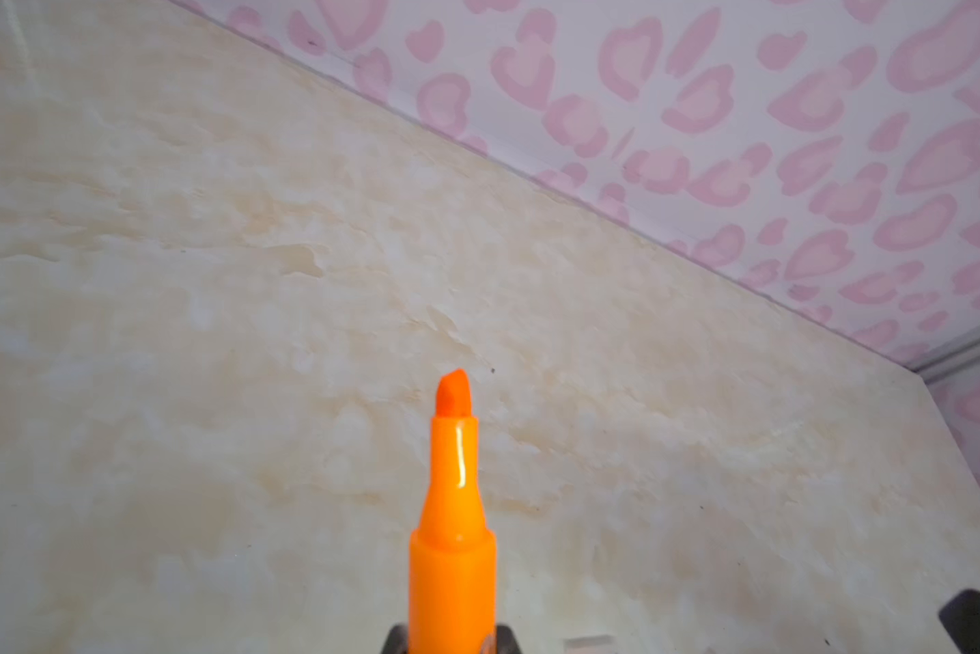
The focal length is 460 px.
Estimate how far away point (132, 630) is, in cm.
20.2
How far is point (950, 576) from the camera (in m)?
0.462
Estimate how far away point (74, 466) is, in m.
0.221
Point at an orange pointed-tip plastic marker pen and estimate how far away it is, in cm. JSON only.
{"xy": [453, 542], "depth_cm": 7.1}
